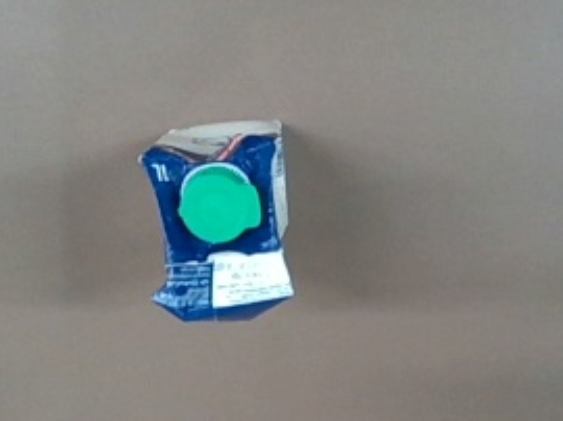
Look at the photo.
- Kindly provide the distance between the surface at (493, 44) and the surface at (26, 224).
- ~33.0 centimeters.
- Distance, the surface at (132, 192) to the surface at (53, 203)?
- ~5.4 centimeters.
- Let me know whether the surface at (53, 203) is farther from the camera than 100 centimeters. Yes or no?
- No.
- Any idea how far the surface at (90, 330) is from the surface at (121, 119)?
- ~14.7 centimeters.
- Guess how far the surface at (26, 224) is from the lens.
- ~54.3 centimeters.
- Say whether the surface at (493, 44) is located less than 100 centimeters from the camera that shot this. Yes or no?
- Yes.
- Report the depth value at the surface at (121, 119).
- ~53.3 centimeters.
